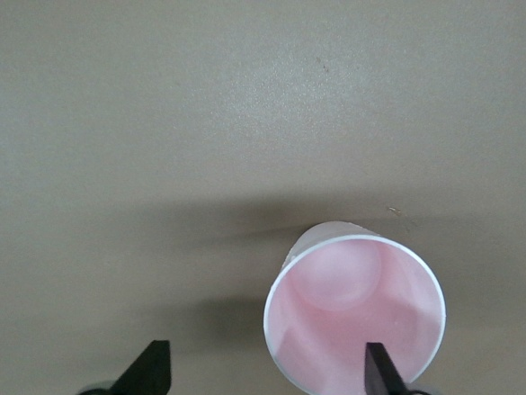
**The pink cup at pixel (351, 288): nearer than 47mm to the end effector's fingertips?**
no

